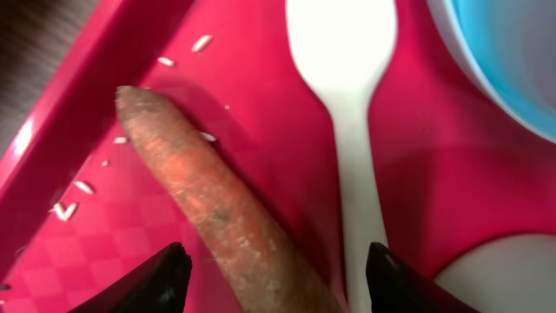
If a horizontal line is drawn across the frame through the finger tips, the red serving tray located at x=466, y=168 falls above it.
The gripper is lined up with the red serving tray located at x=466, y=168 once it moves 78 millimeters to the right and 18 millimeters up.
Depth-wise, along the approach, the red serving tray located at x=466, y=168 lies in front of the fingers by 31 millimeters.
